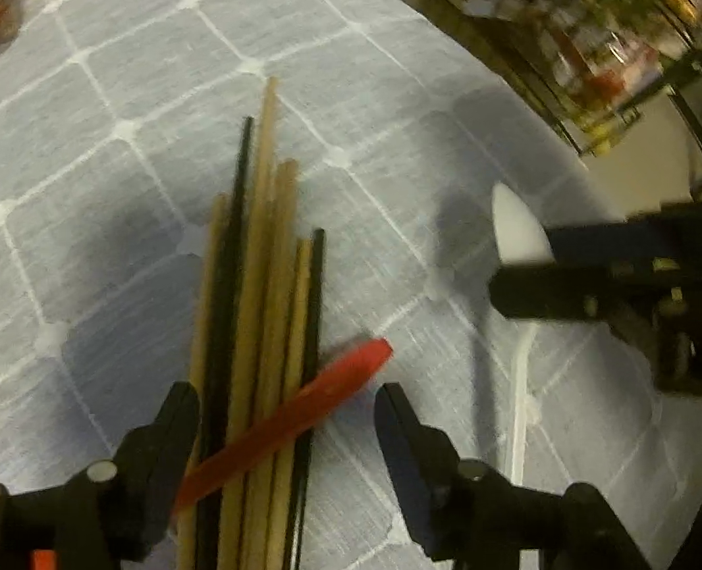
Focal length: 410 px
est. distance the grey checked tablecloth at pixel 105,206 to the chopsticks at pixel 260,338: 87 millimeters.
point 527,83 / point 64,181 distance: 450 millimeters.
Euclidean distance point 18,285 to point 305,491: 142 millimeters.
